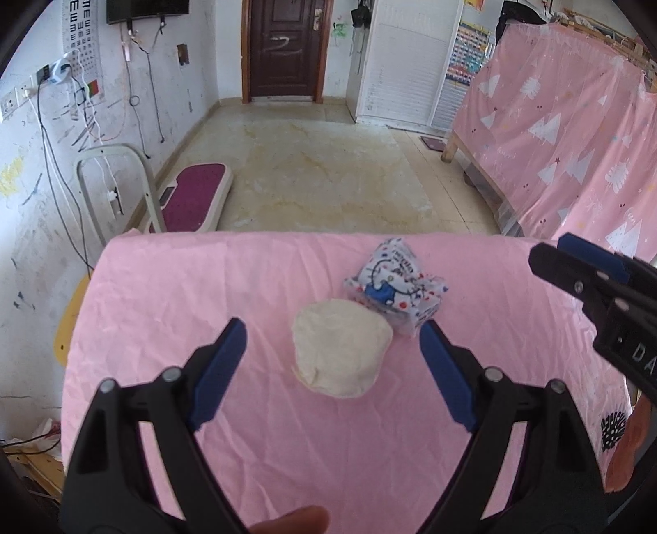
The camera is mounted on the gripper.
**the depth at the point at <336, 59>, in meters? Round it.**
2.06 m

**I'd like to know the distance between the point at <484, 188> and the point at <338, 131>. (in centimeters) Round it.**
127 cm

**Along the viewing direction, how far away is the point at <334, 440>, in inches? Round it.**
4 in

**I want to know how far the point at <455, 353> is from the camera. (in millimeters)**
84 mm

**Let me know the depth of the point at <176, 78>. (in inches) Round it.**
48 in

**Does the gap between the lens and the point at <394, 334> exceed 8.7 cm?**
yep

